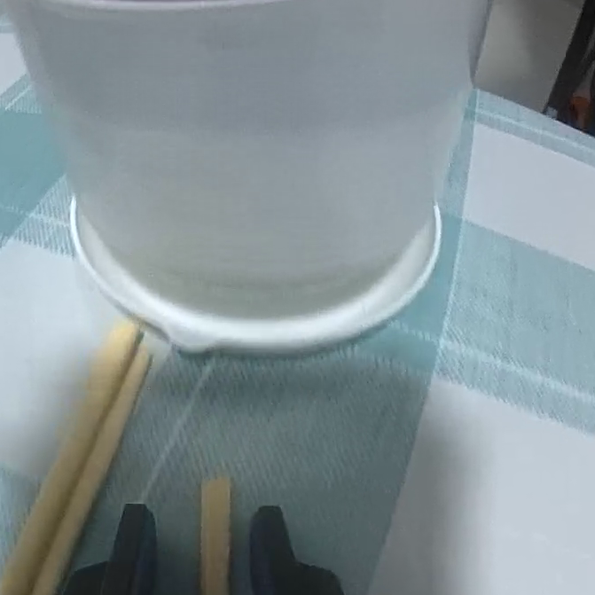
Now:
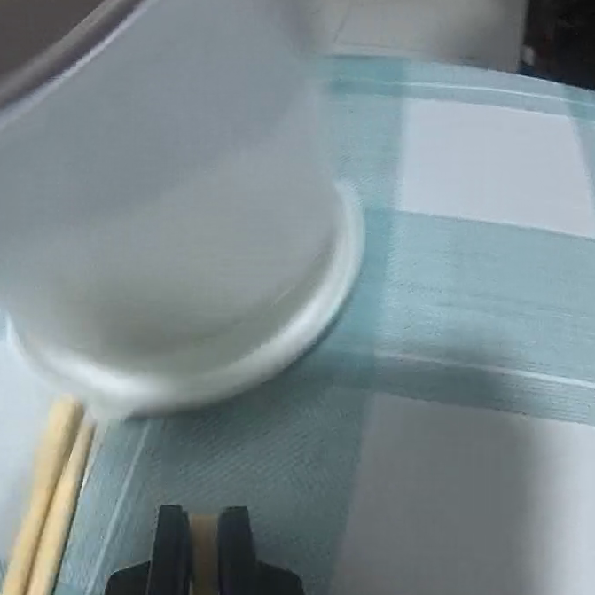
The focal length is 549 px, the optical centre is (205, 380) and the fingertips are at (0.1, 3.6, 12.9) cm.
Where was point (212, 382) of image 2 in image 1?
[284, 333]
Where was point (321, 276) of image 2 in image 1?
[398, 258]
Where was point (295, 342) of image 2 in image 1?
[369, 313]
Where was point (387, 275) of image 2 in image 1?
[452, 273]
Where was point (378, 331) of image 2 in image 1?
[440, 320]
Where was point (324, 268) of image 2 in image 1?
[402, 252]
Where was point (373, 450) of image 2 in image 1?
[427, 430]
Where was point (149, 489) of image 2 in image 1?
[204, 431]
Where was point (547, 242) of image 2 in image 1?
[588, 278]
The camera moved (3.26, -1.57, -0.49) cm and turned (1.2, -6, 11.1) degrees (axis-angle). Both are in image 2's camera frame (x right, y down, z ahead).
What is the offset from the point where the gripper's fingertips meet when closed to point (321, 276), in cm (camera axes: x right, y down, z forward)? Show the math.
In image 1: (398, 258)
Lens distortion: too large to triangulate
Estimated depth ≈ 13.5 cm
Right of the camera = (x − centre x) × depth / focal length = (321 − 205) × 13.5 / 549 = 2.9 cm
Down from the camera = (y − centre y) × depth / focal length = (276 − 380) × 13.5 / 549 = -2.6 cm
From the fingertips = (right, down, depth) − fingertips = (2.9, -2.6, 13.5) − (0.1, 3.6, 12.9) = (2.8, -6.2, 0.6) cm
Is that point where the fingertips would close? no
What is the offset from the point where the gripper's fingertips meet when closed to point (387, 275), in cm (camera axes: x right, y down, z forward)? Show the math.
In image 1: (452, 273)
Lens distortion: too large to triangulate
Estimated depth ≈ 16.1 cm
Right of the camera ≈ 5.7 cm
Down from the camera ≈ -3.3 cm
From the fingertips = (right, down, depth) − fingertips = (5.7, -3.3, 16.1) − (0.1, 3.6, 12.9) = (5.6, -6.9, 3.2) cm
Is that point where the fingertips would close? no
